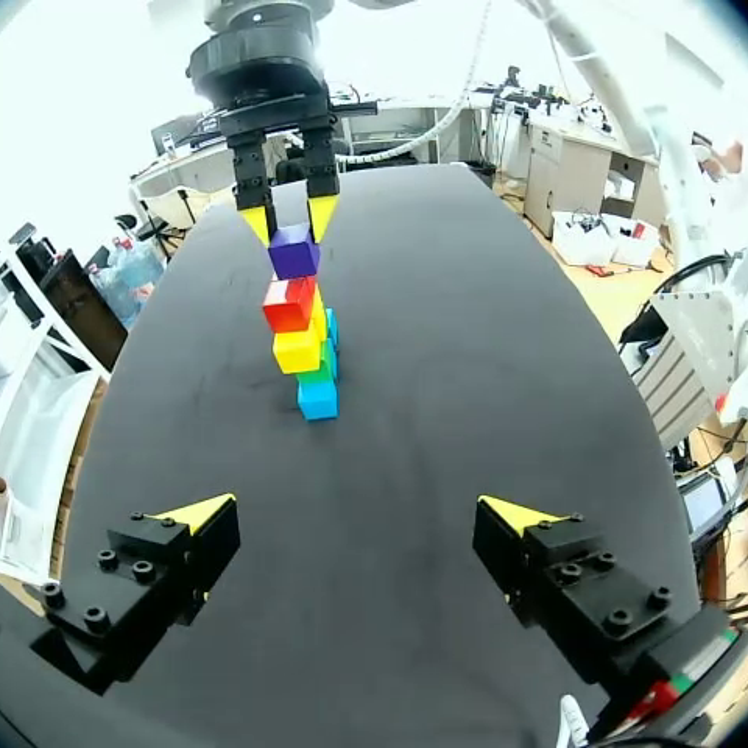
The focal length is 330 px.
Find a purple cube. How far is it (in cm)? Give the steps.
Position in the image: (293, 250)
Edges: (269, 256), (319, 247)
Size in pixels = √((319 - 269)² + (256 - 247)²) = 51 px
Actual size ≈ 3.6 cm
Distance = focal length · actual size / size in pixels = 330 · 3.6 / 51 = 23.3 cm
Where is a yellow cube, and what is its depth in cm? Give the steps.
Position in the image: (296, 349)
Edges: (275, 359), (319, 343)
Size in pixels = √((319 - 275)² + (359 - 343)²) = 47 px
Actual size ≈ 3.7 cm
Distance = focal length · actual size / size in pixels = 330 · 3.7 / 47 = 26.0 cm
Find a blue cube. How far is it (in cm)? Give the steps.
Position in the image: (317, 396)
Edges: (298, 401), (337, 401)
Size in pixels = 337 - 298 = 39 px
Actual size ≈ 3.4 cm
Distance = focal length · actual size / size in pixels = 330 · 3.4 / 39 = 28.8 cm
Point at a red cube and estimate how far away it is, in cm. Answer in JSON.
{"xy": [289, 296], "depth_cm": 23.8}
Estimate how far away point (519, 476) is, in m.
0.250
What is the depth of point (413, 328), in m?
0.364
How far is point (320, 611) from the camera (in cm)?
20.8
